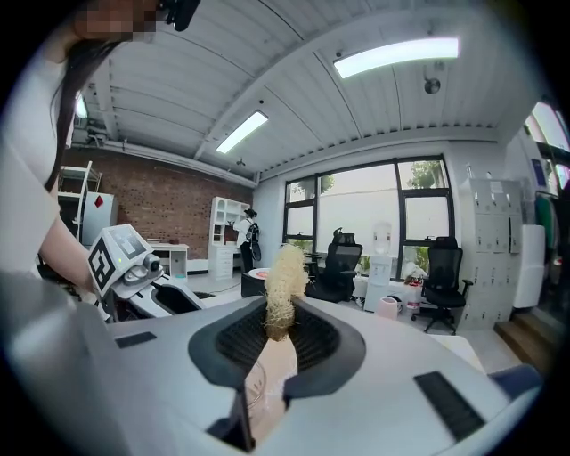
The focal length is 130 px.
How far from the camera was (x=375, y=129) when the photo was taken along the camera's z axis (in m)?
1.630

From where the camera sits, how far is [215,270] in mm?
2735

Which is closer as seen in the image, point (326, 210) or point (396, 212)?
point (396, 212)

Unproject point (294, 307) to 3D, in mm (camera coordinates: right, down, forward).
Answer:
(10, 58, 94)

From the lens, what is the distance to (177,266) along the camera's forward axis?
7.589 ft

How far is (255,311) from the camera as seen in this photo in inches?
3.25

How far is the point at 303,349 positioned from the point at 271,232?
3327mm

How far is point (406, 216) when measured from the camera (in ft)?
5.644

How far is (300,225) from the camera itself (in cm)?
317.4

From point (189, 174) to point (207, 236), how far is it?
1549 mm

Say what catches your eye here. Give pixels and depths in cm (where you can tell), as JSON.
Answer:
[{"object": "scrubber", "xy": [286, 276], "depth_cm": 10.9}, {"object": "cup", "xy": [259, 388]}]

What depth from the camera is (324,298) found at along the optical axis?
122.5 centimetres

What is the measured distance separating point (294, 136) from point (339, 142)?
0.863 m

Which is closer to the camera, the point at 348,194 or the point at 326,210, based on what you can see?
the point at 348,194

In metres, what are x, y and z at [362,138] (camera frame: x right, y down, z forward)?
(1.423, -1.642, 1.898)

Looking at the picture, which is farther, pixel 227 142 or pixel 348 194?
pixel 348 194

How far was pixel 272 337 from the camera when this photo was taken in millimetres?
92

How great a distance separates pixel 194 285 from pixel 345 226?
10.284 ft
